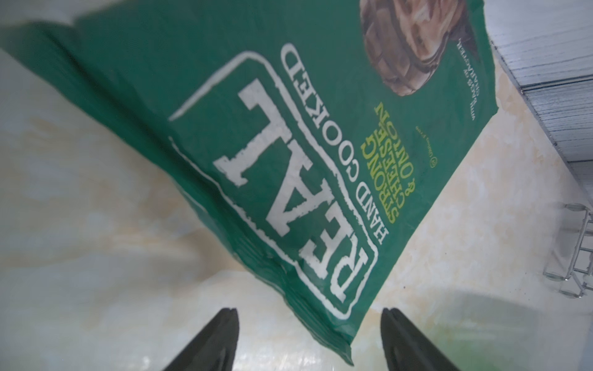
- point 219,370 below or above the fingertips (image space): below
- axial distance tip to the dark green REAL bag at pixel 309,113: 5.0 centimeters
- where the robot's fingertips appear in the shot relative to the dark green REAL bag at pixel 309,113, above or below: below
